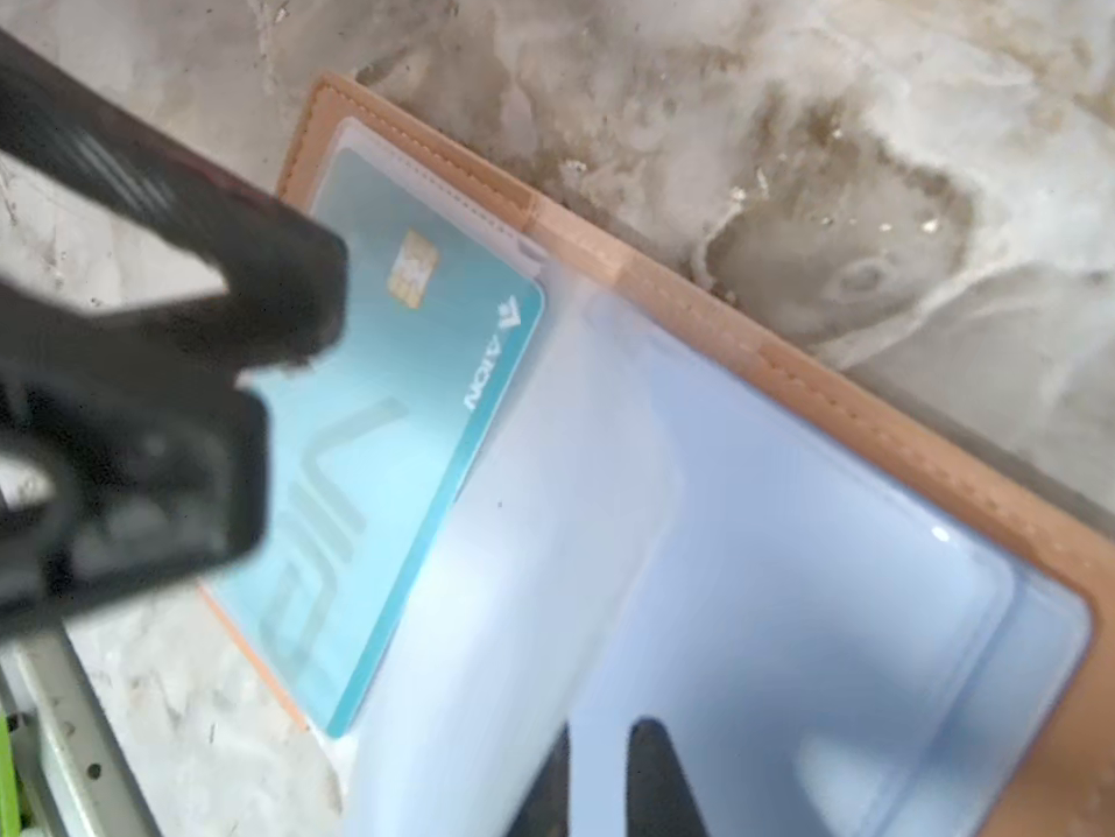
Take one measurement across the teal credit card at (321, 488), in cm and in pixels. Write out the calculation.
True size ≈ 8.6 cm
Endpoints: (252, 644), (444, 216)
Size in pixels = √((444 − 252)² + (644 − 216)²) = 469 px
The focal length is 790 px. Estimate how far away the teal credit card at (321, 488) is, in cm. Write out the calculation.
Distance = focal length × true size / size in pixels = 790 × 8.6 / 469 = 14.5 cm
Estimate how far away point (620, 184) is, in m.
0.124
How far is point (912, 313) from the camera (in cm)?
10.0
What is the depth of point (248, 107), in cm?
17.7
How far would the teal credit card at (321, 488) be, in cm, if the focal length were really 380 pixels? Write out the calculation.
Distance = focal length × true size / size in pixels = 380 × 8.6 / 469 = 7.0 cm
